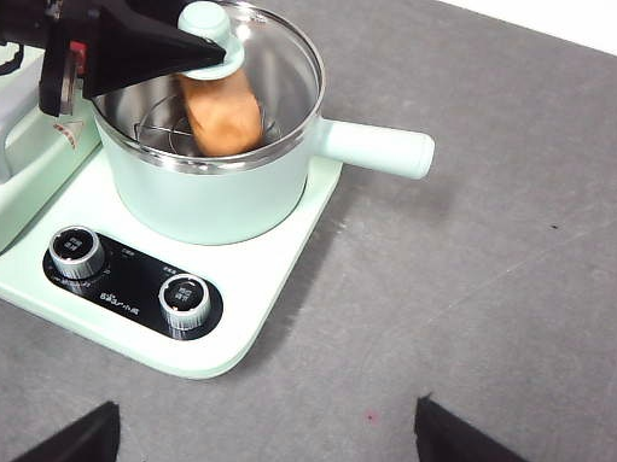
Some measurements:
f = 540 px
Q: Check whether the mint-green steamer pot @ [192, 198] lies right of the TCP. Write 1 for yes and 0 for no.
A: 0
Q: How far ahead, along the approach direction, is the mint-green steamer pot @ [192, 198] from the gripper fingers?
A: 24.8 centimetres.
